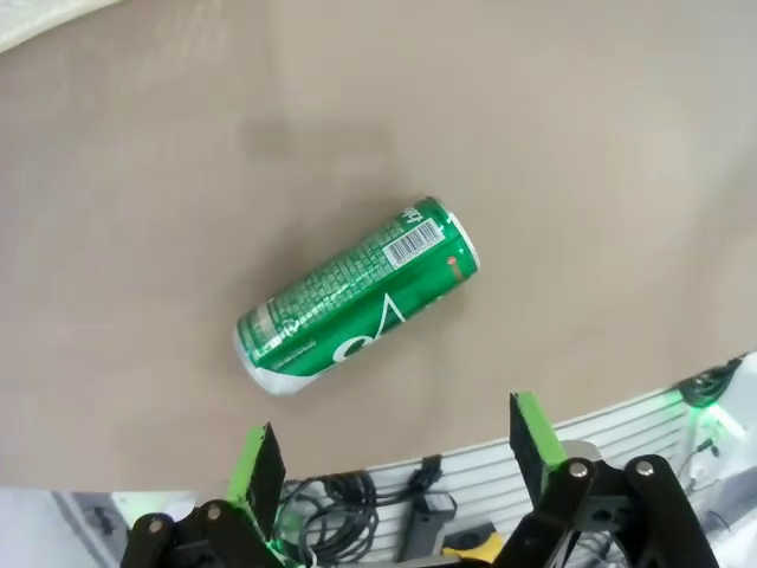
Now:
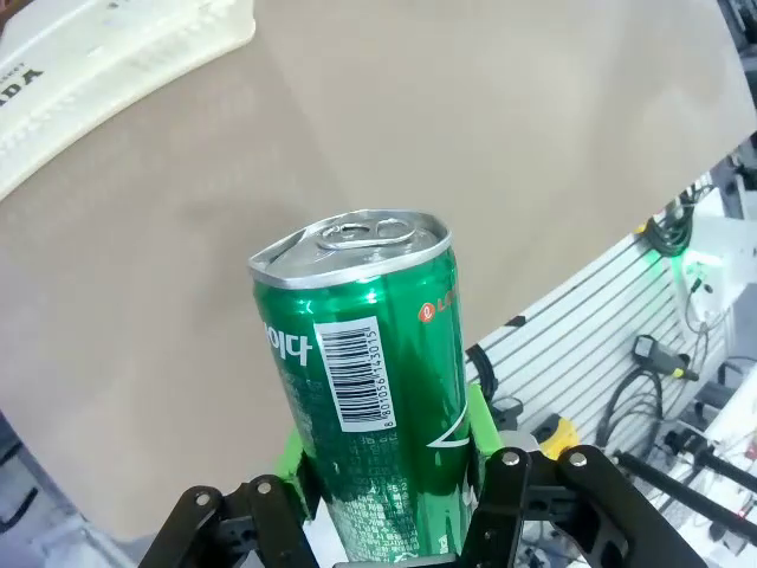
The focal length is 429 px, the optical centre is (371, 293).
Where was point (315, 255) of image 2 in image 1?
moved
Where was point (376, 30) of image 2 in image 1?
[459, 19]
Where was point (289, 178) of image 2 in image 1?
[248, 184]
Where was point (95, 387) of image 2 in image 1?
out of view
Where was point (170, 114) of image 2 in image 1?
[129, 47]
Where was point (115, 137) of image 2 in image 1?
[57, 60]
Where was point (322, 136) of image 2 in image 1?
[318, 141]
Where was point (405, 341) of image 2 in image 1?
moved
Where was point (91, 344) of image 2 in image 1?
out of view
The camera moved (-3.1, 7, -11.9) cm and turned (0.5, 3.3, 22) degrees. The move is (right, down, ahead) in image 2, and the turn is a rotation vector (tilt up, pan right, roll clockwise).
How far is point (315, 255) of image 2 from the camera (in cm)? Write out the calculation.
Same point in image 1: it moved, so can't triangulate
Depth by eye: about 9.9 cm
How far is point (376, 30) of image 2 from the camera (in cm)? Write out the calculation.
Same point in image 1: (459, 19)
Lens distortion: too large to triangulate
Depth by eye: about 35.4 cm
